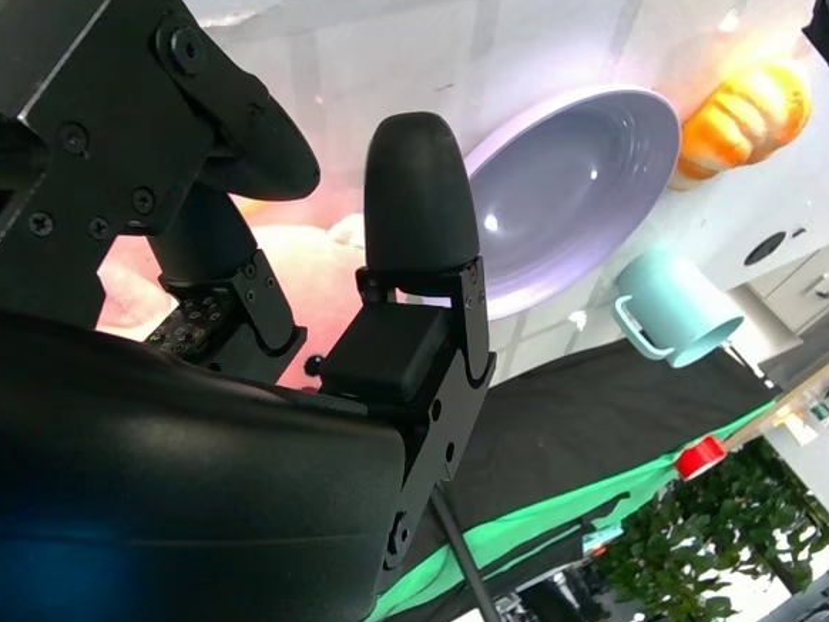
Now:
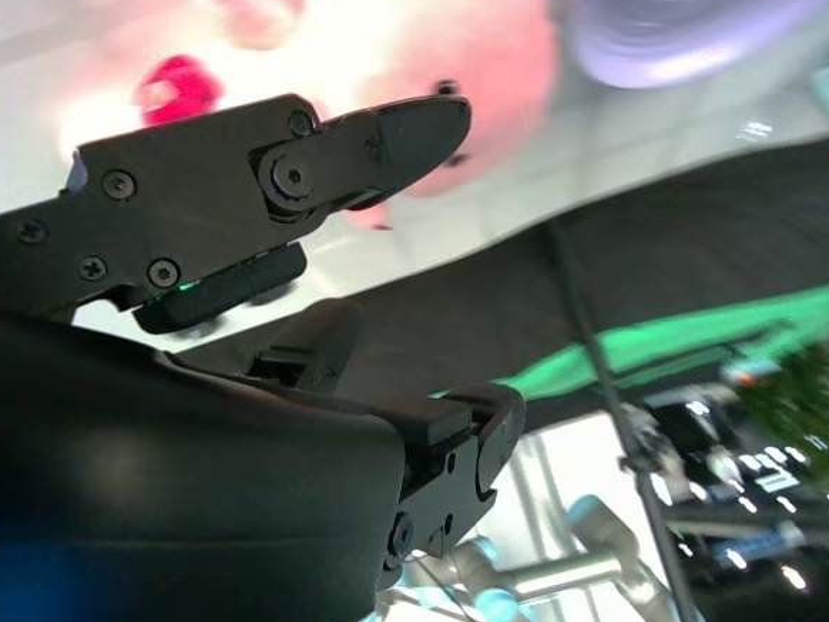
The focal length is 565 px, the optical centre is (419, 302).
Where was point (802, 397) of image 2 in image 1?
[654, 558]
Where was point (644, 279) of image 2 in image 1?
[497, 471]
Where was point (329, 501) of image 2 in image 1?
on the gripper
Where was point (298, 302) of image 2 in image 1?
hidden
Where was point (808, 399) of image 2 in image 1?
[659, 558]
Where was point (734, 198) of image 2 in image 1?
[561, 387]
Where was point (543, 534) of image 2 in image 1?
out of view
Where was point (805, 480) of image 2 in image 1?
out of view
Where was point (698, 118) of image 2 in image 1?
[525, 336]
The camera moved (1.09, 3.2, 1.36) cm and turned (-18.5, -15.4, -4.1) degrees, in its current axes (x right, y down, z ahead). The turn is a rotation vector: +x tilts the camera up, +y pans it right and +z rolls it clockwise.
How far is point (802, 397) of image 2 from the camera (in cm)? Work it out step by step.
Same point in image 1: (654, 558)
Lens distortion: small
Without the rotation = (654, 558) rotated by (18.5, 15.4, 4.1) degrees = (809, 403)
Disparity in x = 809 − 802 = 7 px, too small to triangulate
Depth by eye ≈ 281.2 cm
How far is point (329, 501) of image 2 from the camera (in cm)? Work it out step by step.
Same point in image 1: it moves with the camera, so can't triangulate
Depth by eye ≈ 7.2 cm
